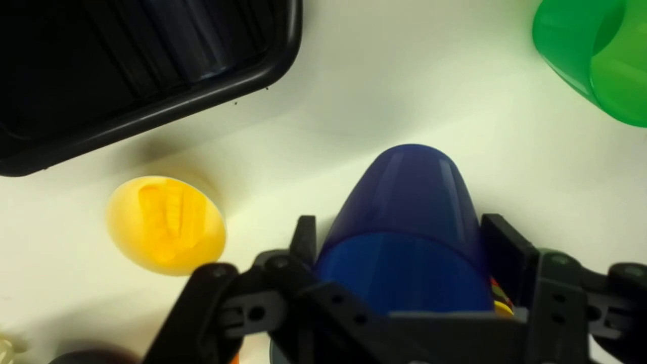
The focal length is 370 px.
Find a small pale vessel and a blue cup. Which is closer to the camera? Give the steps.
Small pale vessel: pixel (121, 218), depth ≈ 25.9 cm
Blue cup: pixel (410, 202), depth ≈ 14.6 cm
Comparison: 14.6 < 25.9
Closer to the camera: blue cup
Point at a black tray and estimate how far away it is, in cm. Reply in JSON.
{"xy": [263, 76], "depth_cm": 21.0}
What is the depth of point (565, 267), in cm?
11.5
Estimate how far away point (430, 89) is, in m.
0.245
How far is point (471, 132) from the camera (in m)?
0.260
